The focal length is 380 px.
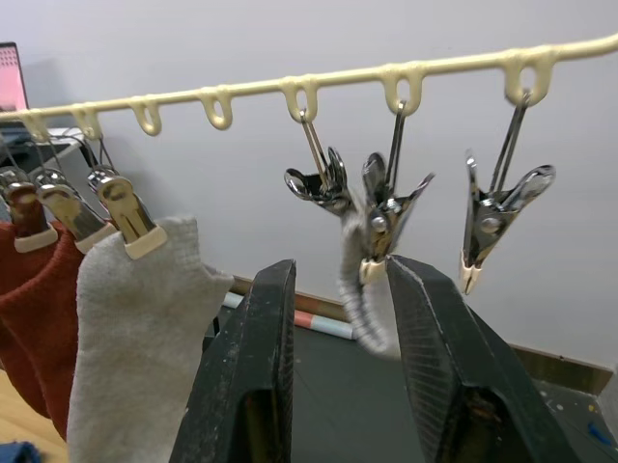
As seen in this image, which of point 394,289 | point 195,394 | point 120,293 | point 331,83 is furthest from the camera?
point 120,293

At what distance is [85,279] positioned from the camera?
198 mm

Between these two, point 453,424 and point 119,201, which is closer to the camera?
point 453,424

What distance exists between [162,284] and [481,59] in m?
0.198

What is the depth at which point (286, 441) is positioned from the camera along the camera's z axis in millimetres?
67

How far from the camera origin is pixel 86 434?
21.1 centimetres

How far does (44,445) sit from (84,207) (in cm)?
22.3

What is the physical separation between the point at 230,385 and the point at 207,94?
13.0 cm

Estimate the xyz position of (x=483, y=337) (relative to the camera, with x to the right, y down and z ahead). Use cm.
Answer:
(3.1, 1.9, 6.7)

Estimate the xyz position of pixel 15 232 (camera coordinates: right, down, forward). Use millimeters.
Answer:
(-173, 2, 221)

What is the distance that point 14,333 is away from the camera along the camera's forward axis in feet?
0.714

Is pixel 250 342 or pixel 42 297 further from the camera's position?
pixel 42 297

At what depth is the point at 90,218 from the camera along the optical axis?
21.3 centimetres

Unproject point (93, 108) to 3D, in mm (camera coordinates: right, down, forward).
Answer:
(-102, -57, 176)

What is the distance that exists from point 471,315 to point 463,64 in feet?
0.317

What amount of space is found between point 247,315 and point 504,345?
1.86 inches

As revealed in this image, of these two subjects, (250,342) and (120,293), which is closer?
(250,342)

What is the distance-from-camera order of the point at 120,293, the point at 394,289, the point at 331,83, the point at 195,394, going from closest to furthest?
1. the point at 195,394
2. the point at 394,289
3. the point at 331,83
4. the point at 120,293

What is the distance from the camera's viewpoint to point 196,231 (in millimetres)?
237

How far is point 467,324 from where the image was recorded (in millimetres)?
69

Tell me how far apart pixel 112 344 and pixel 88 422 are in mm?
45

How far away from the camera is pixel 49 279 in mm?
218

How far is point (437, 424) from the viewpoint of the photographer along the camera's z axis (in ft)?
0.220
